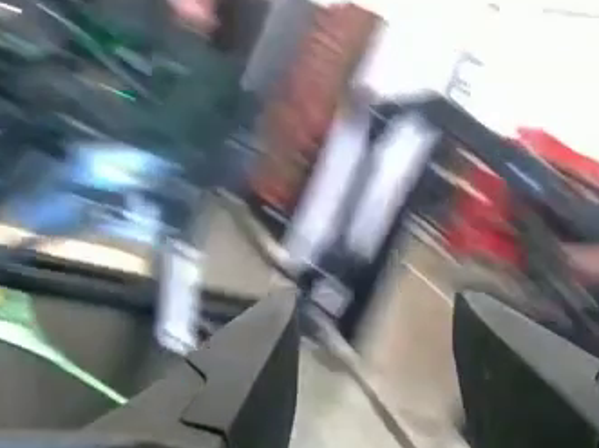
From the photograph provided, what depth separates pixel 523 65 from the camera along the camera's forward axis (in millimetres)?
3157

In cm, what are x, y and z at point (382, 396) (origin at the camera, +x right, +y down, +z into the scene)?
(40.0, 82.4, 278.9)

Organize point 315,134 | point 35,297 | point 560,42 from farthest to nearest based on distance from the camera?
point 315,134, point 560,42, point 35,297

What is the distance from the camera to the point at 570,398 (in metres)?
0.065

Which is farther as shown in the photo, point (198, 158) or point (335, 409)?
point (335, 409)

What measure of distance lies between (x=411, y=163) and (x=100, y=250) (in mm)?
1991

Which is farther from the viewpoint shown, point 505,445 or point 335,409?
point 335,409

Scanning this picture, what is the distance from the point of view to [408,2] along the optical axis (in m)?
3.194

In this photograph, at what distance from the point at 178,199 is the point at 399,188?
2036mm

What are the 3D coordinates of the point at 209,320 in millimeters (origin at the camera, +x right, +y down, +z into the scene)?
(-138, 149, 915)

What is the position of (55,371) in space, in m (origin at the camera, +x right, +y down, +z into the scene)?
(-0.265, 0.160, 0.651)

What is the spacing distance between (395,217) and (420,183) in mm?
202

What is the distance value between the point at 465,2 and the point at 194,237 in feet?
9.176

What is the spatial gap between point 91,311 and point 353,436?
5.877ft

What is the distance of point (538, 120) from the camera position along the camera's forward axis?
3.115 metres

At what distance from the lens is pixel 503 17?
10.239 feet

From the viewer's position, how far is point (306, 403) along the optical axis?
2.460 meters

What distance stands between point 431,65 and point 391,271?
110.6 cm

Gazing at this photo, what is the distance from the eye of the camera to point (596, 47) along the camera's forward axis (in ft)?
9.701

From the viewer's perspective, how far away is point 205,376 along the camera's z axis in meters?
0.071

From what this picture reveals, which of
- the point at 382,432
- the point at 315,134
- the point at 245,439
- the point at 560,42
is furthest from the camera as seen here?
the point at 315,134

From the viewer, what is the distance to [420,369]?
10.595ft

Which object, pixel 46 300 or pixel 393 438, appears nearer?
pixel 46 300
